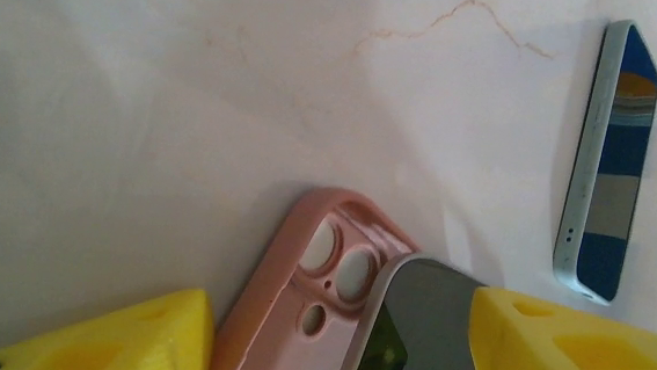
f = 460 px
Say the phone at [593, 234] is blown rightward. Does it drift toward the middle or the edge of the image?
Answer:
the edge
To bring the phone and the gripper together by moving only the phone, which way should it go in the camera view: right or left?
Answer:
left
